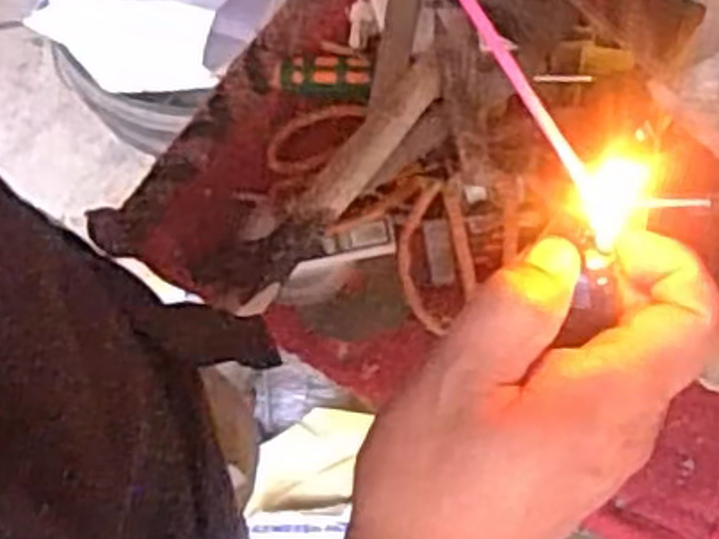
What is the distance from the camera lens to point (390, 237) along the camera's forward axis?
69.4 cm

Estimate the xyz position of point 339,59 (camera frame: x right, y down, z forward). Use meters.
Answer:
(-0.012, -0.144, 0.728)

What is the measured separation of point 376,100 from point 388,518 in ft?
1.331

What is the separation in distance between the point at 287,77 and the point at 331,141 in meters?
0.053

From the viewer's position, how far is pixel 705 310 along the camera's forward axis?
0.341 m

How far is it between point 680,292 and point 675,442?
32.7 centimetres

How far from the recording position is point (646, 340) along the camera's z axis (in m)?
0.339

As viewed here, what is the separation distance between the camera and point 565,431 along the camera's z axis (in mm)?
327

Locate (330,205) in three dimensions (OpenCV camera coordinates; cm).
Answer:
(-1.6, -4.0, 66.9)

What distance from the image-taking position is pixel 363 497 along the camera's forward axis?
0.347 m

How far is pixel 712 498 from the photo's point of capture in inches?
24.78

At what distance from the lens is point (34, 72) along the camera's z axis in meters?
1.806

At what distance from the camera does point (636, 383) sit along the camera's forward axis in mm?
331

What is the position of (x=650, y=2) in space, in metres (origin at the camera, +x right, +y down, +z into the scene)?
(0.197, -0.182, 0.690)

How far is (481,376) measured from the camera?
1.089 feet
